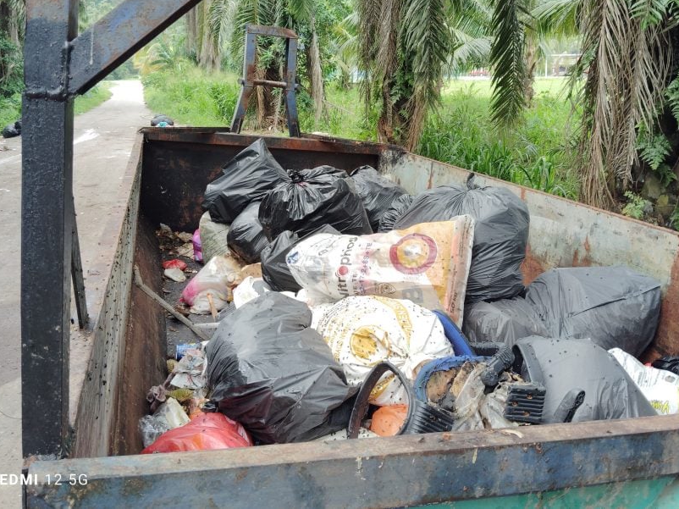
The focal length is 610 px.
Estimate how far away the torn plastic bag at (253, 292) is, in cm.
294.9
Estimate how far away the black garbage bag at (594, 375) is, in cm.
160.4
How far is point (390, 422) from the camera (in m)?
1.720
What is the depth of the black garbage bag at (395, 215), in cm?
350.8
